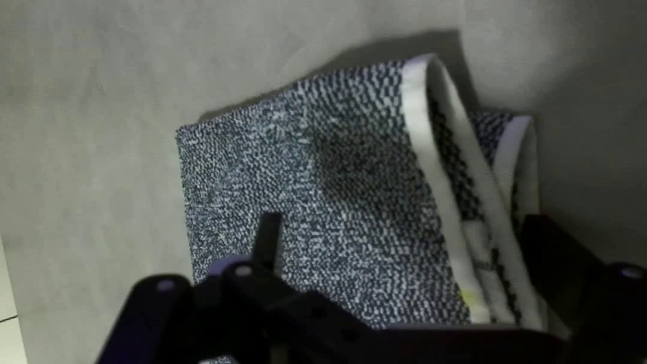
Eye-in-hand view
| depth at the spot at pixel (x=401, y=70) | 15.1 cm |
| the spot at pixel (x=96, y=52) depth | 39.4 cm |
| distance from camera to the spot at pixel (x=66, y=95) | 45.3 cm |
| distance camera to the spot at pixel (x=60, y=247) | 54.1 cm |
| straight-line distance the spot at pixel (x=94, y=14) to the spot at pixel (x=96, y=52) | 3.2 cm |
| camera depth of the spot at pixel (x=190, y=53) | 30.0 cm |
